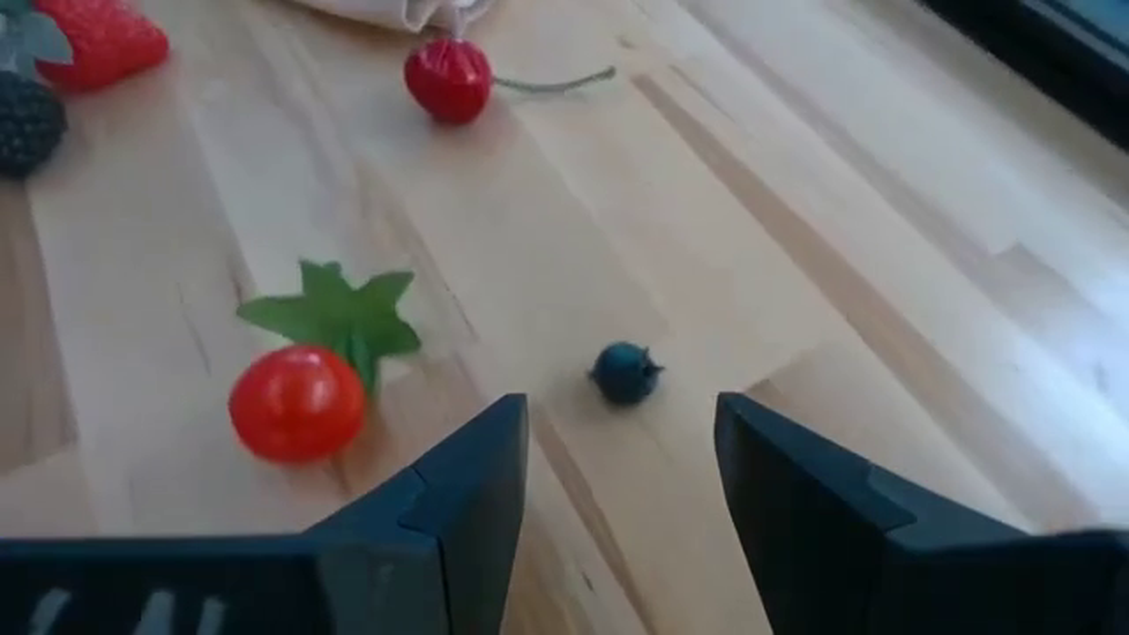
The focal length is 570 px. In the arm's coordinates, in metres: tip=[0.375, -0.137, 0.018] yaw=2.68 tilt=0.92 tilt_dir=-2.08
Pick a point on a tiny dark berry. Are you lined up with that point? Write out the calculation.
Tiny dark berry: at (625, 373)
Where the gripper would land if lowered vertically: (616, 461)
Offset right in the picture ≈ 0.002 m
Offset up in the picture ≈ 0.020 m
Picture right, in the arm's axes = (cos(yaw), sin(yaw)) = (cos(2.68), sin(2.68)) = (-0.895, 0.445)
Picture up, in the arm's axes = (-sin(yaw), cos(yaw)) = (-0.445, -0.895)
Move = offset right × picture right + offset up × picture up = 0.002 × (-0.895, 0.445) + 0.020 × (-0.445, -0.895) = (-0.011, -0.017) m
New position = tip + move = (0.375, -0.137) + (-0.011, -0.017) = (0.364, -0.154) m
Distance to move = √((-0.011)² + (-0.017)²) = 0.02025 m
Lined up (within 0.02 m)? 0.02025 ≥ 0.02, so no
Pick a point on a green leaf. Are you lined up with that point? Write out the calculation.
Green leaf: at (336, 314)
Where the gripper would land if lowered vertically: (616, 461)
Offset right in the picture ≈ -0.067 m
Offset up in the picture ≈ 0.032 m
Picture right, in the arm's axes = (cos(yaw), sin(yaw)) = (cos(2.68), sin(2.68)) = (-0.895, 0.445)
Picture up, in the arm's axes = (-sin(yaw), cos(yaw)) = (-0.445, -0.895)
Move = offset right × picture right + offset up × picture up = -0.067 × (-0.895, 0.445) + 0.032 × (-0.445, -0.895) = (0.046, -0.058) m
New position = tip + move = (0.375, -0.137) + (0.046, -0.058) = (0.421, -0.195) m
Distance to move = √(0.046² + (-0.058)²) = 0.074 m
Lined up (within 0.02 m)? 0.074 ≥ 0.02, so no
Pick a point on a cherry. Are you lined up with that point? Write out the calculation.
Cherry: at (448, 80)
Where the gripper would land if lowered vertically: (616, 461)
Offset right in the picture ≈ -0.048 m
Offset up in the picture ≈ 0.108 m
Picture right, in the arm's axes = (cos(yaw), sin(yaw)) = (cos(2.68), sin(2.68)) = (-0.895, 0.445)
Picture up, in the arm's axes = (-sin(yaw), cos(yaw)) = (-0.445, -0.895)
Move = offset right × picture right + offset up × picture up = -0.048 × (-0.895, 0.445) + 0.108 × (-0.445, -0.895) = (-0.005, -0.118) m
New position = tip + move = (0.375, -0.137) + (-0.005, -0.118) = (0.370, -0.255) m
Distance to move = √((-0.005)² + (-0.118)²) = 0.118 m
Lined up (within 0.02 m)? 0.118 ≥ 0.02, so no
